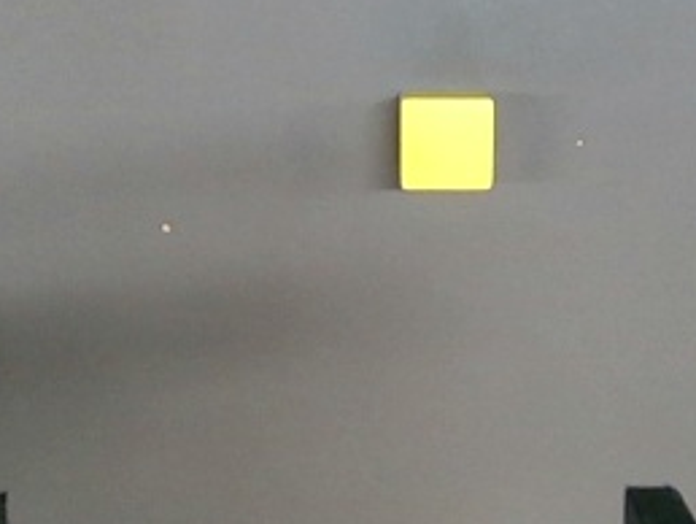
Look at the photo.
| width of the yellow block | 5 centimeters. |
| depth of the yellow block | 57 centimeters. |
